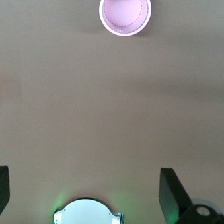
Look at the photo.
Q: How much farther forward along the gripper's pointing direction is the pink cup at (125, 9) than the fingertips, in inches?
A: About 14.9in.
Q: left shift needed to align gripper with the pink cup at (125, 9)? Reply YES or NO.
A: NO.
